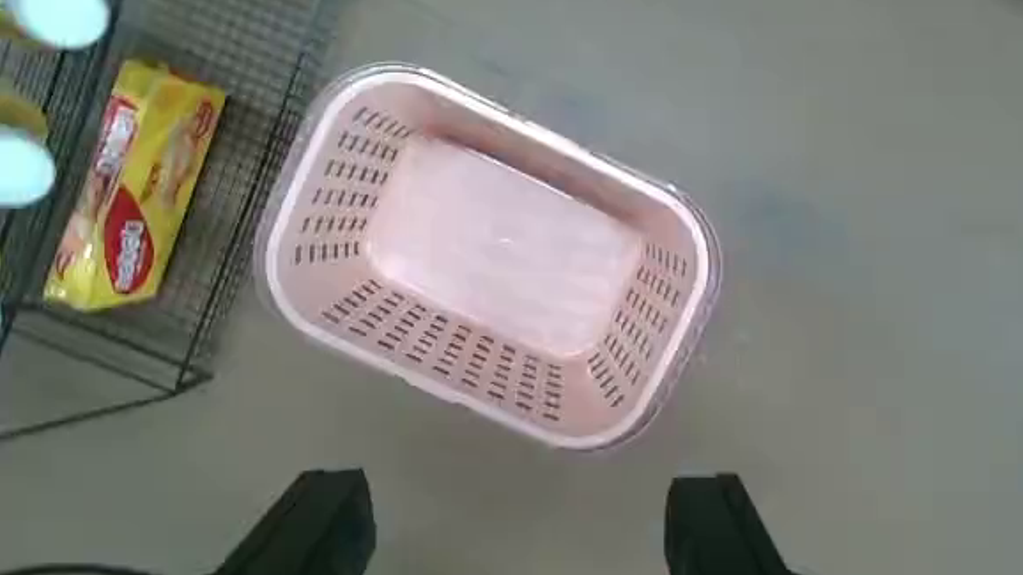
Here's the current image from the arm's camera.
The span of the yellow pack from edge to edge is 87 mm.
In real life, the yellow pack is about 197 mm long.
